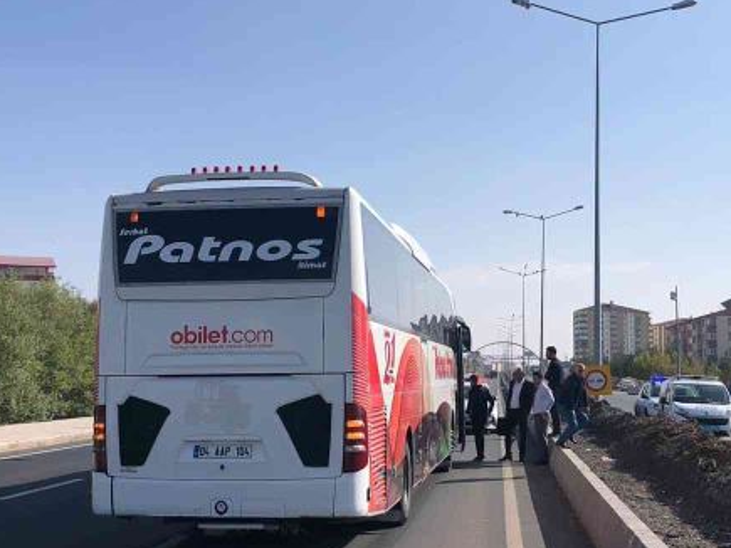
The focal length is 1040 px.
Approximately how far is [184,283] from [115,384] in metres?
1.10

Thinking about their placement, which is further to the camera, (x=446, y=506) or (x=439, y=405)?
(x=439, y=405)

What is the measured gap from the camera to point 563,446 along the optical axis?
61.6 feet

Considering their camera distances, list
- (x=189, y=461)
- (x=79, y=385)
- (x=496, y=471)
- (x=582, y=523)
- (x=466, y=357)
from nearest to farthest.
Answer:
(x=189, y=461)
(x=582, y=523)
(x=496, y=471)
(x=466, y=357)
(x=79, y=385)

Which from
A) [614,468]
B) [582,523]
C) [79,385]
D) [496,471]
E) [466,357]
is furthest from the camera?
[79,385]

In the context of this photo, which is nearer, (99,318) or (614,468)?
(99,318)

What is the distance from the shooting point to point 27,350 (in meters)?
41.8

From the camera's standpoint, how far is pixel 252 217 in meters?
9.44

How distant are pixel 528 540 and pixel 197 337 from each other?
4.04 metres

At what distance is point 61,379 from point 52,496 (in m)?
31.3

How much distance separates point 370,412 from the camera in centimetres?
942

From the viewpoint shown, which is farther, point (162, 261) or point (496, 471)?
point (496, 471)

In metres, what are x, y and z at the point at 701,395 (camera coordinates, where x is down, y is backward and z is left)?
(3.44, -29.20, -9.46)

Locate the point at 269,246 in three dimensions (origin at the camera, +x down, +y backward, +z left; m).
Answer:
(-0.25, -9.37, 0.86)

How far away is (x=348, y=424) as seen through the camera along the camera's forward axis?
9.05m

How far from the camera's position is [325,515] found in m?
8.96

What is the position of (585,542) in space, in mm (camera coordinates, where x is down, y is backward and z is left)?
(2703, -10441, -2217)

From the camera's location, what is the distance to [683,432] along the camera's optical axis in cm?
1545

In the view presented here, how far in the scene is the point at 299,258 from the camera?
367 inches

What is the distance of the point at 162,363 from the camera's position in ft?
30.6

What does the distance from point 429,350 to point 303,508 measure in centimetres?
645

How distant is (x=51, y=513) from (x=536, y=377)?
29.9ft

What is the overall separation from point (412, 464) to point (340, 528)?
1.20 m
